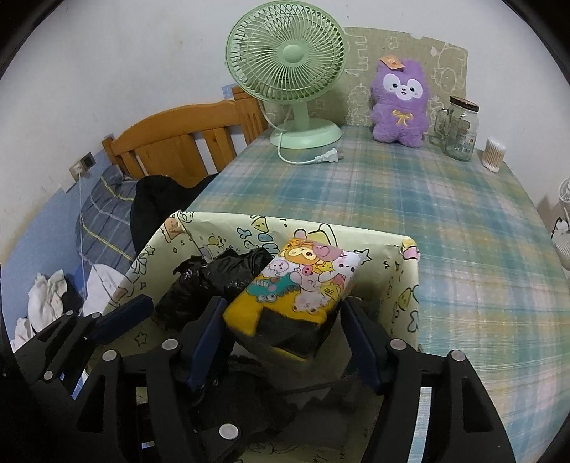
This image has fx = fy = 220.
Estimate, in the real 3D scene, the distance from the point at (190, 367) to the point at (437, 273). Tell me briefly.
The distance from the point at (190, 367) to the point at (437, 273) is 24.9 cm.
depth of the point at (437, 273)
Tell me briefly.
From the viewpoint of this photo, the point at (437, 273) is 20.2 cm away.
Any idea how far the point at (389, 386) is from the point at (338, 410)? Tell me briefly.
The point at (389, 386) and the point at (338, 410) are 10.8 cm apart.
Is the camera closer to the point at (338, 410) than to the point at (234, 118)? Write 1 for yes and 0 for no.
1
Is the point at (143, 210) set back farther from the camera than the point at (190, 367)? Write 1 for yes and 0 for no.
1
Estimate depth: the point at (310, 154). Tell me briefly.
The point at (310, 154) appears at a camera distance of 41.5 cm.
